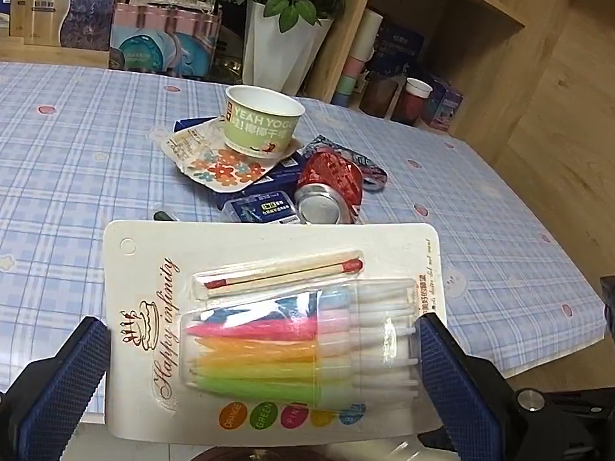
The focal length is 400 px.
Q: Of the candle pack and the yogurt cup, is the yogurt cup the one that isn't nearer the camera?
a. yes
b. no
A: a
Q: A graduated filter darkens the photo progressively toward its top edge. Which of the yogurt cup or the candle pack gets darkened more?
a. the candle pack
b. the yogurt cup
A: b
